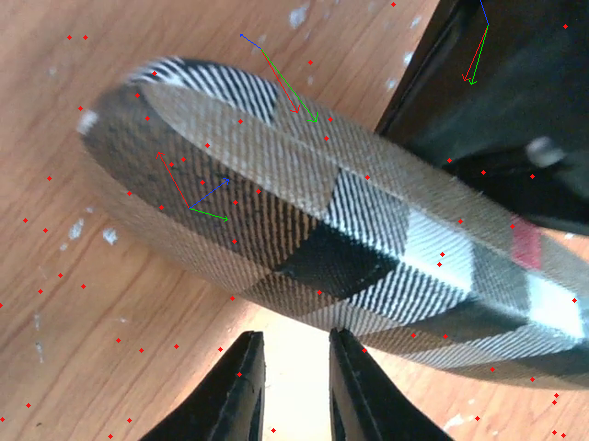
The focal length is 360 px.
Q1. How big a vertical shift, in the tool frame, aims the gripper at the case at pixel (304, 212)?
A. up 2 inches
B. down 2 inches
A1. A.

